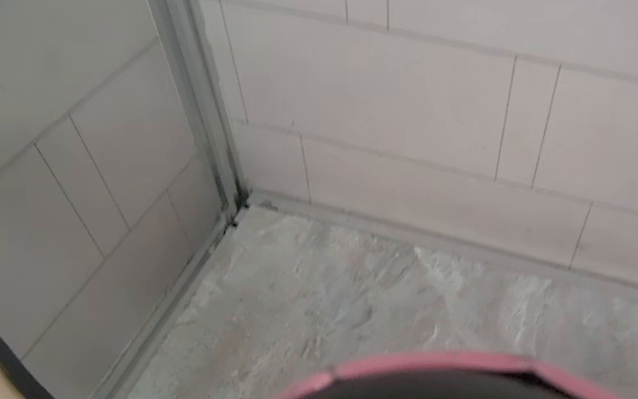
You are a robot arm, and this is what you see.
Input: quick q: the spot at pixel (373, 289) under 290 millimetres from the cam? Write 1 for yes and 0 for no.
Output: 0
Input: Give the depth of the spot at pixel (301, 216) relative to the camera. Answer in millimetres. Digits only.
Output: 629
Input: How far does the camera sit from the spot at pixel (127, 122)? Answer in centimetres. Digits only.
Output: 52.1
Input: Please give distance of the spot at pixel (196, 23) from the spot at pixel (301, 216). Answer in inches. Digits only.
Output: 7.8
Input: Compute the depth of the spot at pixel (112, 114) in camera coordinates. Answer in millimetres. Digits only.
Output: 505
